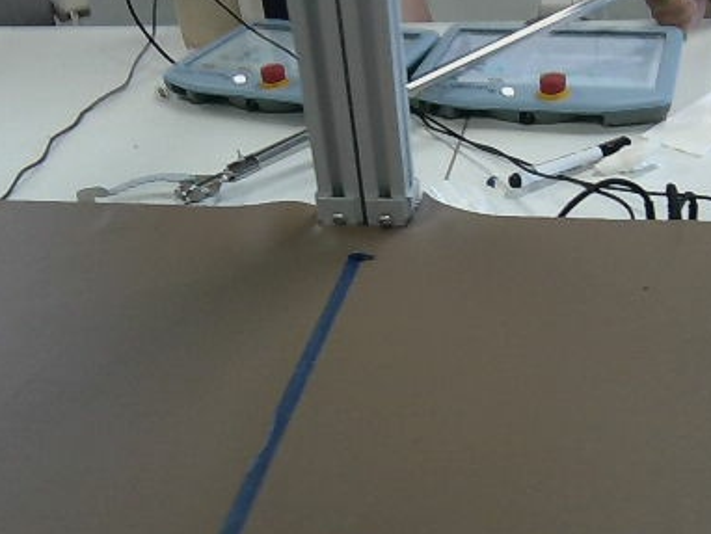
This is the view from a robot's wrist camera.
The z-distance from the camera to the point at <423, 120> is 0.953 m.
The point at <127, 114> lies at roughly 1.090 m from the camera.
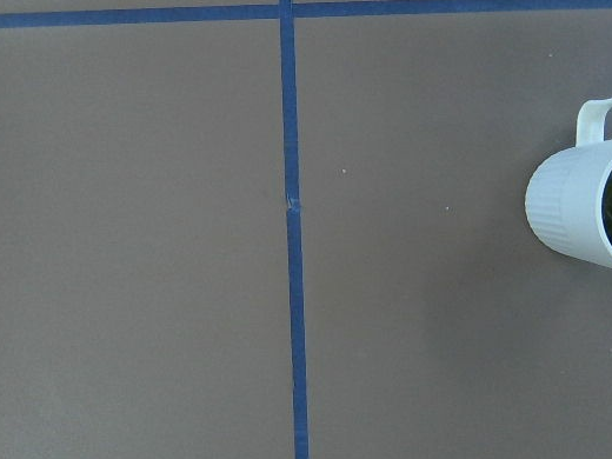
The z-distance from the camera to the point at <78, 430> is 0.394 m.
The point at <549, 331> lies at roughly 0.403 m from the camera.
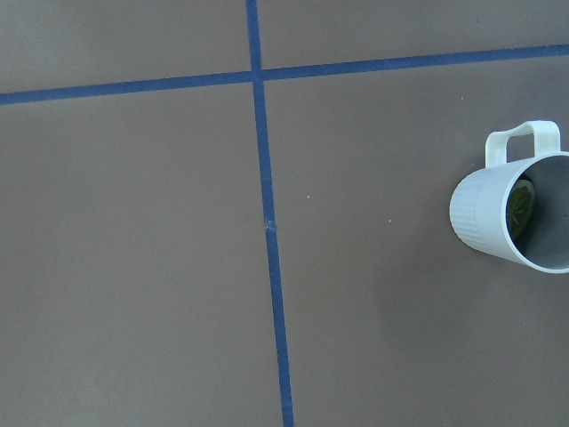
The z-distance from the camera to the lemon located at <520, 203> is 0.359 m.
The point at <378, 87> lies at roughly 0.377 m from the camera.
